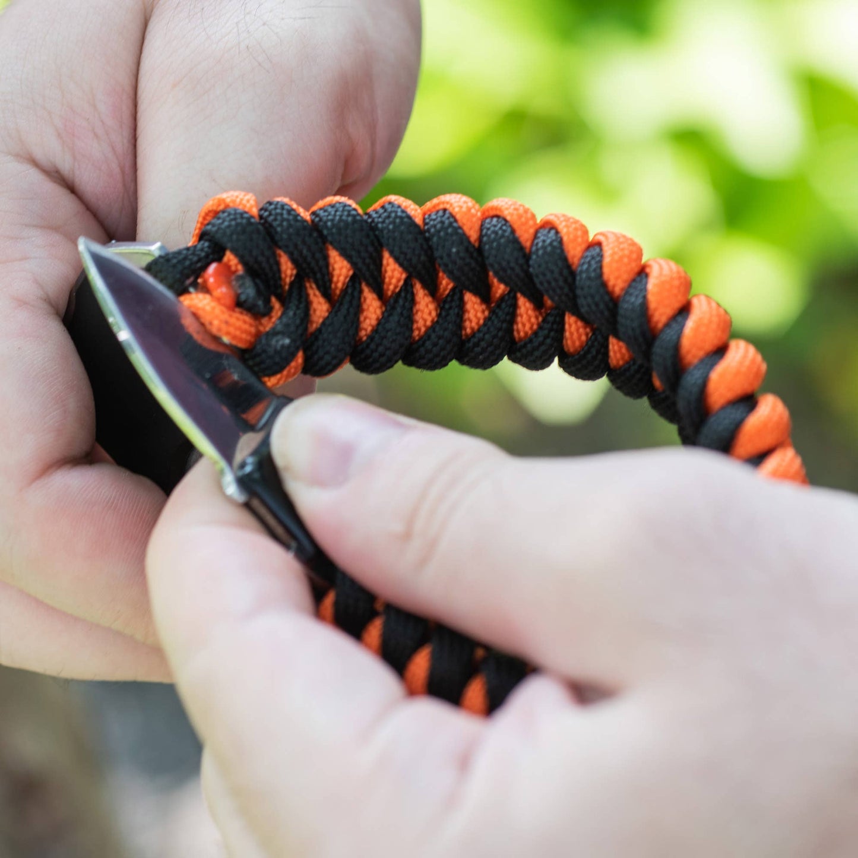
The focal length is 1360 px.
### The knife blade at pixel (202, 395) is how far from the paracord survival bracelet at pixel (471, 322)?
That's roughly 1.8 inches.

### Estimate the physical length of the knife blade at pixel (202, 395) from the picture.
Approximately 2.1 inches.

